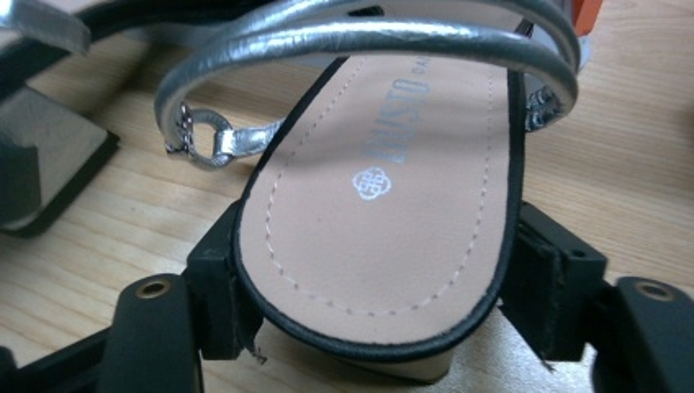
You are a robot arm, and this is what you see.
Depth estimate for the spot at column 79, row 241, please. Use centimeters. A rough figure will do. Answer in JSON. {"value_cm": 13}
Less than 3cm between the lens and the spot at column 482, row 149? Answer in JSON. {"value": false}
Using depth, how far is the spot at column 482, row 149 from the spot at column 513, row 349? Use centimeters. A rough figure will do. Answer in JSON. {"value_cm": 6}
Figure out the depth difference between the spot at column 627, row 33 and the closer spot at column 671, row 179
Use centimeters. A rough figure will do. Answer in JSON. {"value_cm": 4}
I'm wondering how far the spot at column 293, row 185 is from the spot at column 627, row 33. Use centimeters. A rough figure will do. Answer in JSON. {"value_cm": 19}
Need the closer of the spot at column 513, row 349 and the spot at column 658, row 158 to the camera. Answer in JSON. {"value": "spot at column 513, row 349"}
distance from camera to the spot at column 293, row 185? Use centimeters. A rough figure will do. Answer in JSON. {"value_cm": 7}
